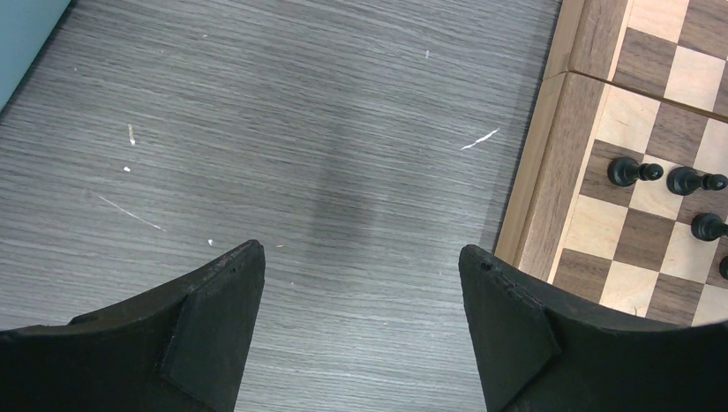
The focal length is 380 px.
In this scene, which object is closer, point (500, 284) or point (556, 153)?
point (500, 284)

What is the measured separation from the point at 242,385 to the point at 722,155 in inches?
11.58

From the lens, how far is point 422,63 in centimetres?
20.9

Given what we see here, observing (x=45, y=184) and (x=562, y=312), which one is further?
(x=45, y=184)

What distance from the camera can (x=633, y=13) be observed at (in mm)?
193

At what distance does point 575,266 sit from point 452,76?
123 millimetres

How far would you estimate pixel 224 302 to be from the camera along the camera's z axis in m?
0.108

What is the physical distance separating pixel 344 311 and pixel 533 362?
0.470ft

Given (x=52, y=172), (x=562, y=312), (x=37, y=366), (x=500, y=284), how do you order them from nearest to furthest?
(x=37, y=366) → (x=562, y=312) → (x=500, y=284) → (x=52, y=172)

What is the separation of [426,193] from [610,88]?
0.108 meters

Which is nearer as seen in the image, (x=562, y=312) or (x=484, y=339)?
(x=562, y=312)

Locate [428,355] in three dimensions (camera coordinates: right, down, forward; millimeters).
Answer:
(38, 88, 224)

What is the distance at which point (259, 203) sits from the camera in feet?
0.672

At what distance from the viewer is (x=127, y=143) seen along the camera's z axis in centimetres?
19.5

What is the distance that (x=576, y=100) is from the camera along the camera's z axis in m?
0.193

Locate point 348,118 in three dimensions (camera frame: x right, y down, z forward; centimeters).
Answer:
(-0.9, -4.7, 20.7)

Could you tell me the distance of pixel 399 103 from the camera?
0.687ft

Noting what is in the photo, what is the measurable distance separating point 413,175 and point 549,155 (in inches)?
2.79

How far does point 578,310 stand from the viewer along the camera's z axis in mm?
80

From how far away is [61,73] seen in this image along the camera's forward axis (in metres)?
0.188

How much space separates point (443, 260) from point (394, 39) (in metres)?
0.126

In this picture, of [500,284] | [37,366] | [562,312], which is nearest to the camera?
[37,366]

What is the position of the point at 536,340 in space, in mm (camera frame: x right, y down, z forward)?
(37, 29, 82)
